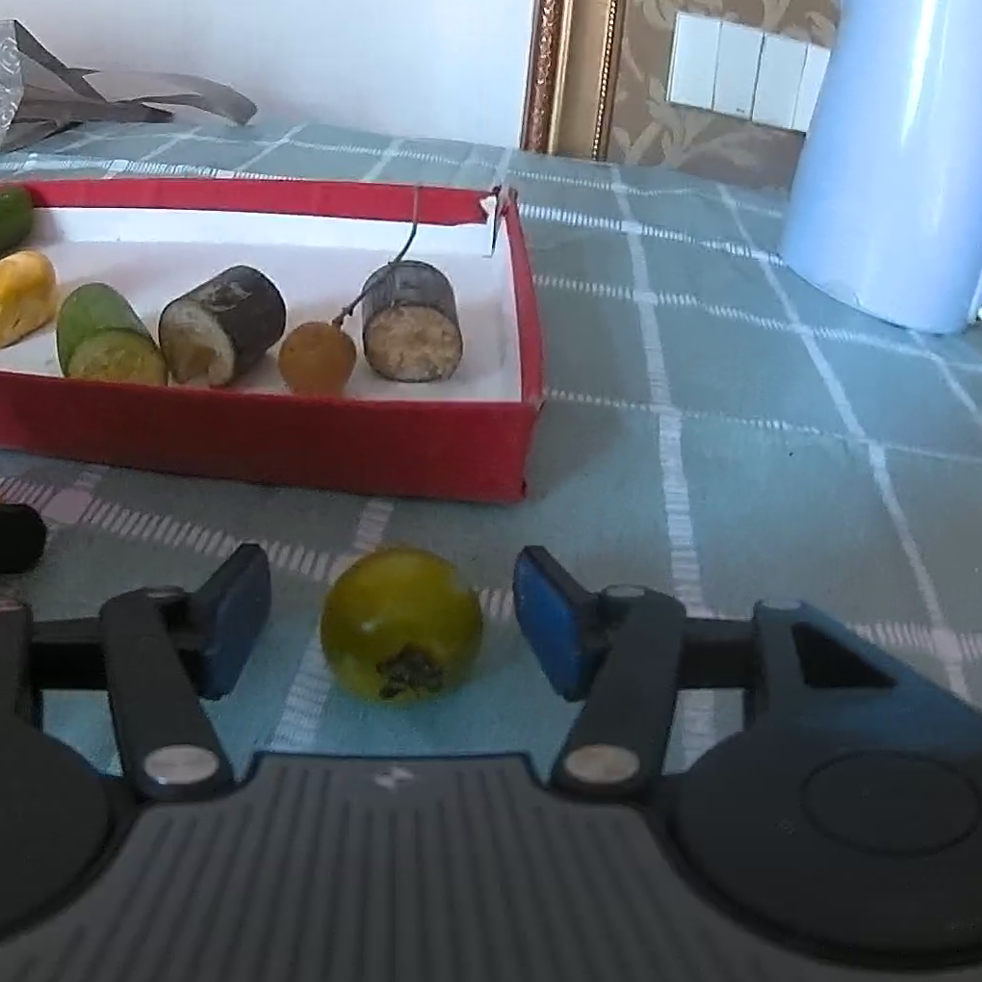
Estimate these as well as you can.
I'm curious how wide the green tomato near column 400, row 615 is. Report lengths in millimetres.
~33 millimetres.
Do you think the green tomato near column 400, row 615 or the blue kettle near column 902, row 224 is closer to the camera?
The green tomato.
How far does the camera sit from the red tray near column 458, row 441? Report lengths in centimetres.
~19.4 centimetres.
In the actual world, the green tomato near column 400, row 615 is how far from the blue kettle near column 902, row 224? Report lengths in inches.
~15.0 inches.
